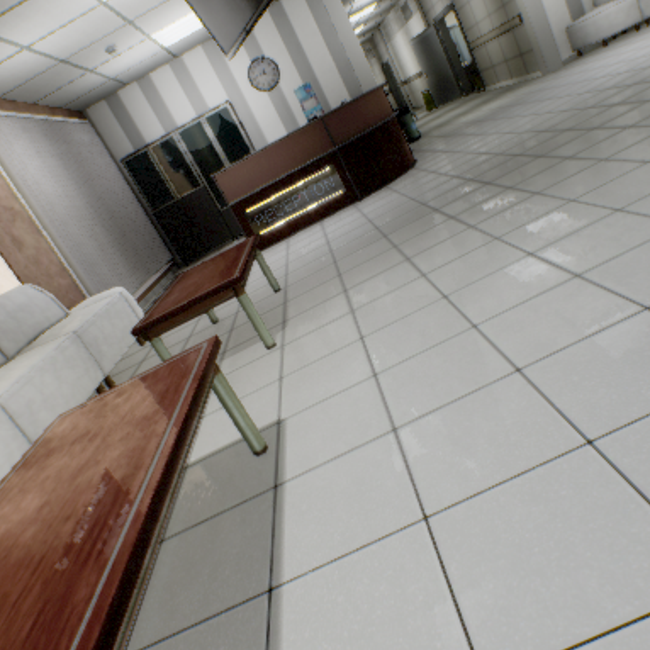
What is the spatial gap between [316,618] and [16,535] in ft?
2.65

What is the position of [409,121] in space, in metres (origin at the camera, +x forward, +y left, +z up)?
(10.59, -1.68, 4.02)

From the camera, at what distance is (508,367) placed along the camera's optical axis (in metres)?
2.02

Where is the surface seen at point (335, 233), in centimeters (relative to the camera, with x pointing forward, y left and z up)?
(611, -12, 104)

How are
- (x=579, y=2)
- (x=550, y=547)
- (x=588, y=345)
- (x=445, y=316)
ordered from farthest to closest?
(x=579, y=2) > (x=445, y=316) > (x=588, y=345) > (x=550, y=547)

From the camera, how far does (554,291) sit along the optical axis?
2.38m

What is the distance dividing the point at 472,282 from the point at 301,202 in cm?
467

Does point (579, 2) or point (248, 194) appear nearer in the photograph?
point (248, 194)

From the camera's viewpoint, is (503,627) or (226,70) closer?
(503,627)

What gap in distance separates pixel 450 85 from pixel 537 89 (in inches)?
269

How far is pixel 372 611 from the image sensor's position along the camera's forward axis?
136cm

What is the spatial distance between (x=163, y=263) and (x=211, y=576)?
849 centimetres

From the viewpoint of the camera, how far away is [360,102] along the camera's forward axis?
7.04 meters

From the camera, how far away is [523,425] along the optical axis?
1699mm

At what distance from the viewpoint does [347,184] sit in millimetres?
7186

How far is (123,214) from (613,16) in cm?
889

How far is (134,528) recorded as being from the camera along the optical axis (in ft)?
3.78

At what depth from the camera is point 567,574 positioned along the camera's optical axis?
3.93 ft

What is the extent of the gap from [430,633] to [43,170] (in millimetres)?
7383

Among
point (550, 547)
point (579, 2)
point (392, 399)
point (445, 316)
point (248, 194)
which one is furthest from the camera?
point (579, 2)

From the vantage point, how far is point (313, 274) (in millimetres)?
4867

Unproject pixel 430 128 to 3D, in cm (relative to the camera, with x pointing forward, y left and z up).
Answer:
(1174, -230, 431)

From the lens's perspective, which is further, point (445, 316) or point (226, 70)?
point (226, 70)
